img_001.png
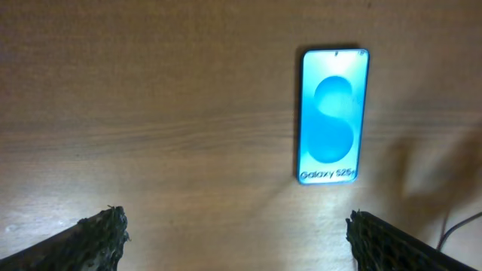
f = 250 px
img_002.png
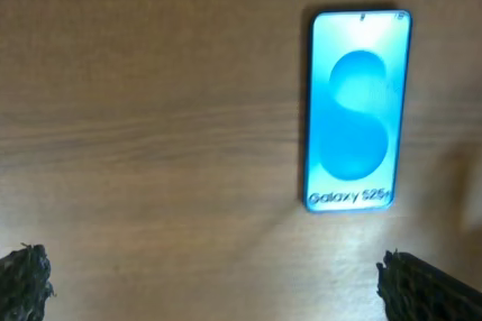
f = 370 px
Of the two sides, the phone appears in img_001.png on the right.
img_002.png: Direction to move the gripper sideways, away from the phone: left.
